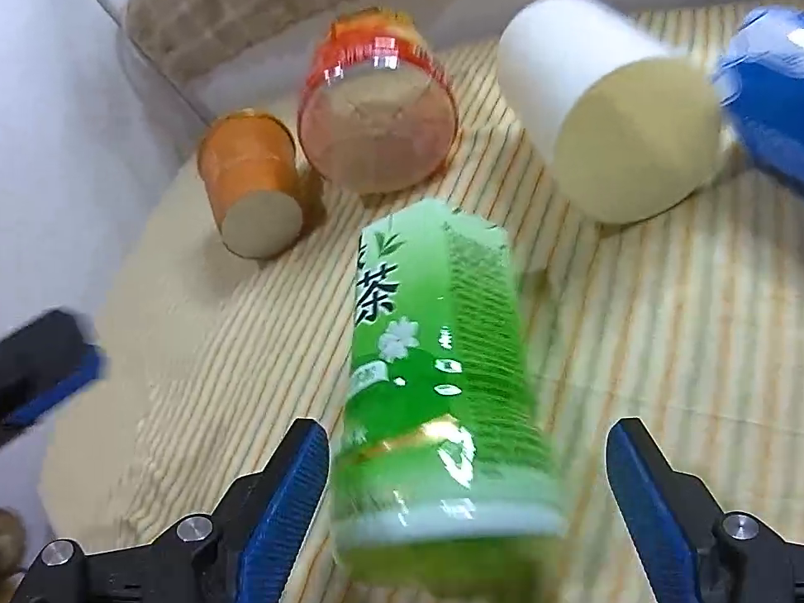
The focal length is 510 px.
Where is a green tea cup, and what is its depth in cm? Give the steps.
Pixel: (437, 381)
Endpoints: (347, 387), (536, 410)
Apparent size = sqrt((536 - 347)^2 + (410 - 387)^2) = 190 px
Real size ≈ 5.4 cm
Depth = focal length * real size / apparent size = 510 * 5.4 / 190 = 14.5 cm
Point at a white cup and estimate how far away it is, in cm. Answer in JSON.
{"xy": [609, 108], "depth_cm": 16.3}
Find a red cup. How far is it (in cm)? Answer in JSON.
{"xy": [378, 108], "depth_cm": 24.1}
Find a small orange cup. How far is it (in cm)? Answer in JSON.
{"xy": [251, 179], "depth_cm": 27.3}
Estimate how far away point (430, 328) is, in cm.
14.5
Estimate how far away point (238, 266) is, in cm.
32.1
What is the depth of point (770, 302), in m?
0.162
